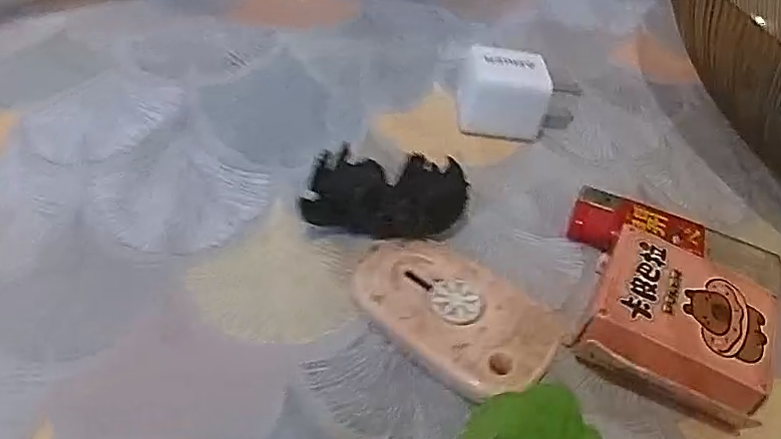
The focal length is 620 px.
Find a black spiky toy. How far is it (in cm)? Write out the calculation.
Pixel: (380, 200)
Endpoints: (308, 188), (467, 203)
Apparent size = √((467 − 308)² + (203 − 188)²) = 160 px
Real size ≈ 4.5 cm
Depth = focal length × real size / apparent size = 620 × 4.5 / 160 = 17.4 cm
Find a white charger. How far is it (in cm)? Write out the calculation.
Pixel: (500, 90)
Endpoints: (455, 87), (550, 100)
Apparent size = √((550 − 455)² + (100 − 87)²) = 96 px
Real size ≈ 3.4 cm
Depth = focal length × real size / apparent size = 620 × 3.4 / 96 = 22.0 cm
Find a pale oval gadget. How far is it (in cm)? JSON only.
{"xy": [451, 314], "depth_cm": 15.4}
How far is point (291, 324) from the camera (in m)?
0.154
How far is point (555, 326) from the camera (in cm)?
16.2
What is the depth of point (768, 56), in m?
0.180
